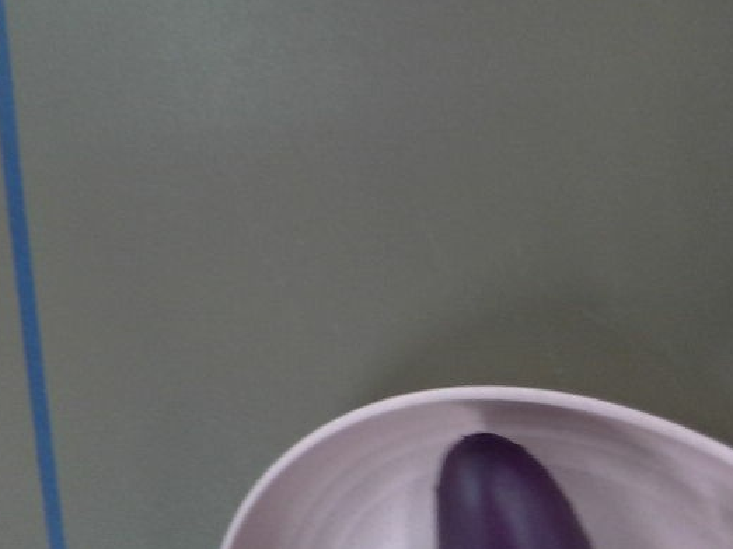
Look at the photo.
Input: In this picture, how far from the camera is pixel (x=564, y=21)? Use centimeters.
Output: approximately 16.7 cm
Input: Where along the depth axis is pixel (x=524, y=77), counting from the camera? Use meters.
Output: approximately 0.172 m
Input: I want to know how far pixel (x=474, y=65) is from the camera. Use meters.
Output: approximately 0.177 m
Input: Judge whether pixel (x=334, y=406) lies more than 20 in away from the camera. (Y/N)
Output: N
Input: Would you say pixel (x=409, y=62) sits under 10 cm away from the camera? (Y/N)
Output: N
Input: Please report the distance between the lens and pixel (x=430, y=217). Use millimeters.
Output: approximately 187 mm
